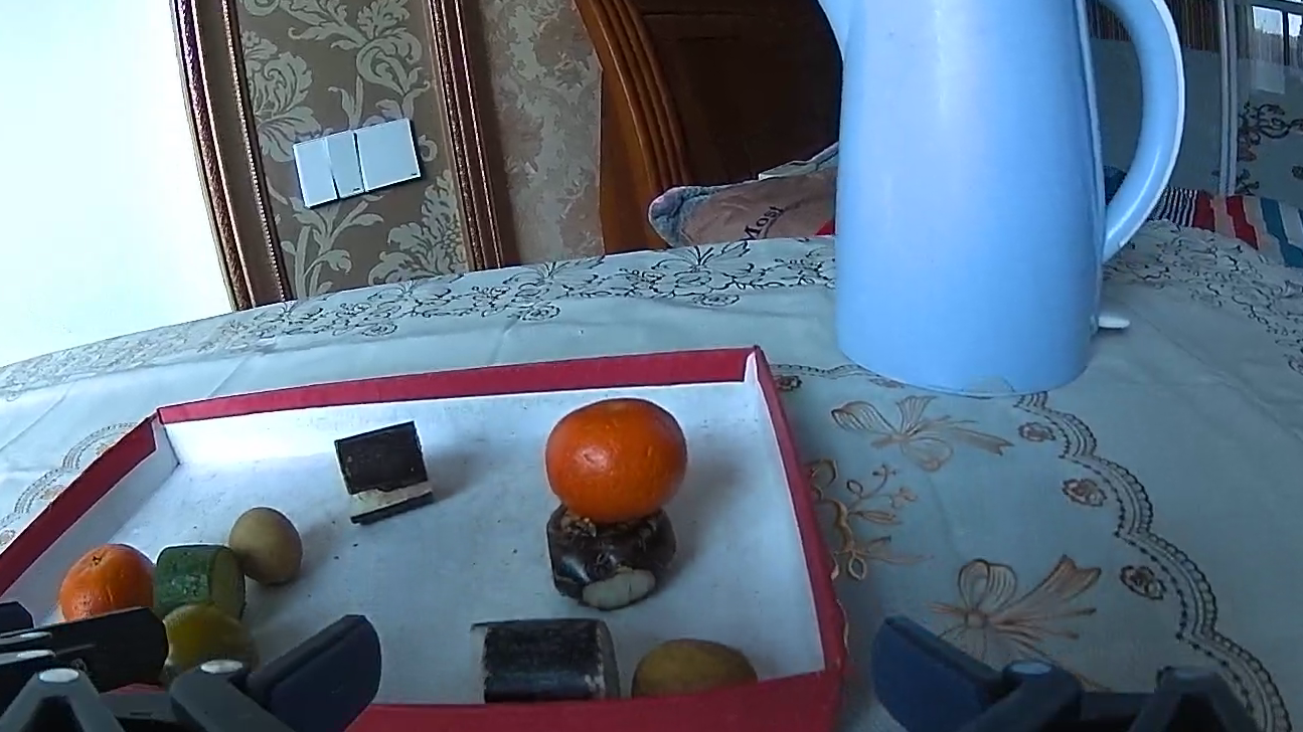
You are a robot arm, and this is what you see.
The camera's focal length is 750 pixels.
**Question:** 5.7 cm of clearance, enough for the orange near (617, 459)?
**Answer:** yes

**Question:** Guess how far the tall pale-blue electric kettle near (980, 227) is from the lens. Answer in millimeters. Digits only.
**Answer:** 314

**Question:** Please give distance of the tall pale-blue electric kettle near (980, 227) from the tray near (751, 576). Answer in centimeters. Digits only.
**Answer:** 20.5

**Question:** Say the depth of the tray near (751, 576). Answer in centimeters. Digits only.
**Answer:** 24.1

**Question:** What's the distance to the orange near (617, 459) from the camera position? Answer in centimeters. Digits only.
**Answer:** 22.0

